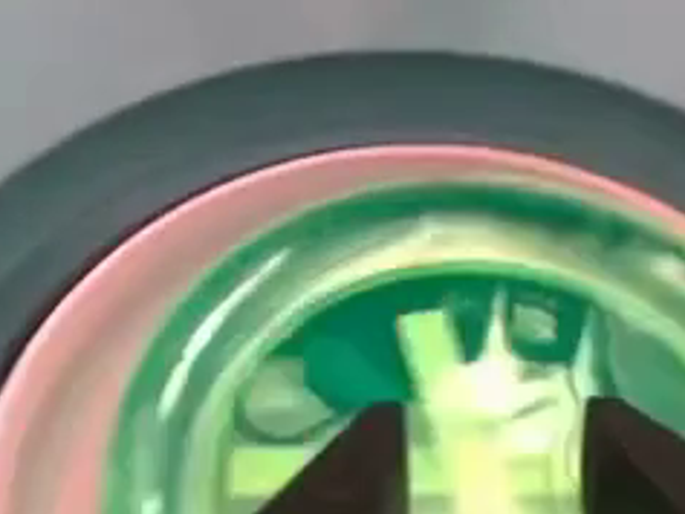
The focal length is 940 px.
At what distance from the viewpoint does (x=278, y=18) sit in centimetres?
35.9

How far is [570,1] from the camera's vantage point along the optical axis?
36.7 centimetres

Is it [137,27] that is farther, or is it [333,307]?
[137,27]

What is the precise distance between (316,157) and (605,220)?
0.074m

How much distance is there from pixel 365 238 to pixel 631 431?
0.137 metres

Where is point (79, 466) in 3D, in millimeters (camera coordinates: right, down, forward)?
(-52, 42, 187)

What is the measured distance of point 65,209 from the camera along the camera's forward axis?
0.227 metres

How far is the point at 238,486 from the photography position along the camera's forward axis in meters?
0.191

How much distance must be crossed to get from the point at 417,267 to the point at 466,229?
16 millimetres

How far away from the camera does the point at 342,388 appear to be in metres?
0.211

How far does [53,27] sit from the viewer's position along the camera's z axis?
357 mm

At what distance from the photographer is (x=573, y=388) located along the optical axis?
21.2cm

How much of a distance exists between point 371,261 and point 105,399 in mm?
69

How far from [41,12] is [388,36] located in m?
0.131

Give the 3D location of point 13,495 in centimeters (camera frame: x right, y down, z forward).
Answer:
(-6.4, 4.6, 18.3)

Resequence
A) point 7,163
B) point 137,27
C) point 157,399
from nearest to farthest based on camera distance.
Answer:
1. point 157,399
2. point 7,163
3. point 137,27

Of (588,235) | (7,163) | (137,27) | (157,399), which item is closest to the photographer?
(157,399)

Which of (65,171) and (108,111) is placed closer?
(65,171)

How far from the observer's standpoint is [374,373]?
0.214m

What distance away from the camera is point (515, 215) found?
232 mm

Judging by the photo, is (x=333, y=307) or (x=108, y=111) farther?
(x=108, y=111)

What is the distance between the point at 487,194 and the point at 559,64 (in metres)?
0.125

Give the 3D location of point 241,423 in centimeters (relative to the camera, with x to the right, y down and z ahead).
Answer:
(-2.1, 3.6, 20.0)
